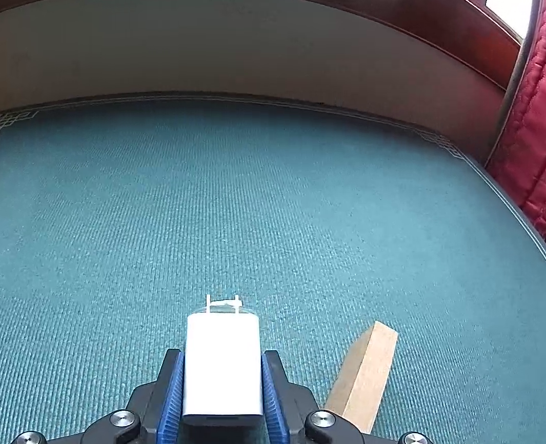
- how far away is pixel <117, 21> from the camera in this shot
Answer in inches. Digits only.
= 11.6
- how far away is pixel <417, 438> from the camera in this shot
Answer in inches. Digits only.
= 2.5
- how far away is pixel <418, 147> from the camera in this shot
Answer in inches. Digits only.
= 16.0
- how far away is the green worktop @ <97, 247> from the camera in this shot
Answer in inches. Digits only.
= 6.4
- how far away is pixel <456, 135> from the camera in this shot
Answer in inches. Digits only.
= 20.5
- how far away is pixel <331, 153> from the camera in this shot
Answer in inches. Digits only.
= 12.3
